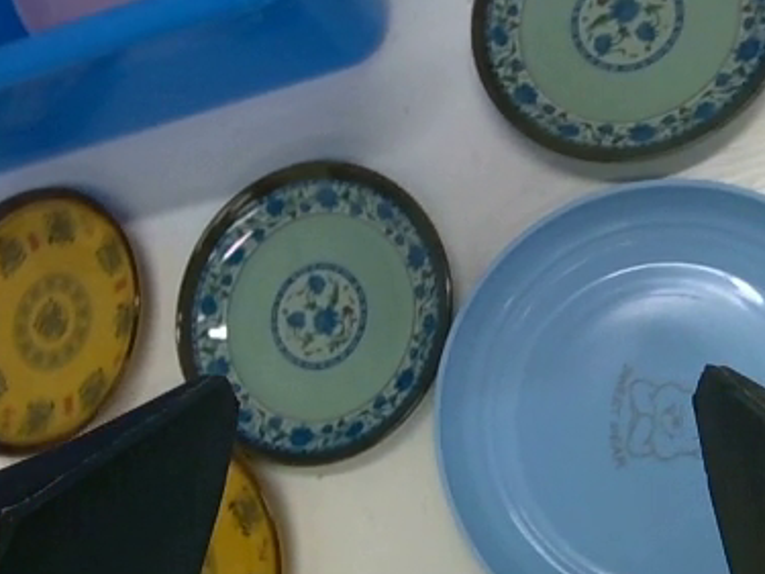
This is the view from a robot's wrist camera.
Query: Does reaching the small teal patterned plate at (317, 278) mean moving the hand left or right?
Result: left
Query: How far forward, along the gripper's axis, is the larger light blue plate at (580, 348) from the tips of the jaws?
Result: 14.0 cm
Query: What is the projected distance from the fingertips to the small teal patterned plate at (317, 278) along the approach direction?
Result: 19.4 cm
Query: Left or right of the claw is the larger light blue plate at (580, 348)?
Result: right
